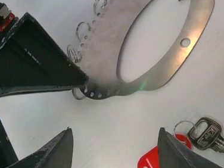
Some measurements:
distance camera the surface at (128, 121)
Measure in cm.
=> 23.0 cm
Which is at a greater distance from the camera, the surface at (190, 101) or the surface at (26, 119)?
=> the surface at (26, 119)
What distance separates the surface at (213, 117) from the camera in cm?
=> 19.4 cm
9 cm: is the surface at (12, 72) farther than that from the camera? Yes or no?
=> yes
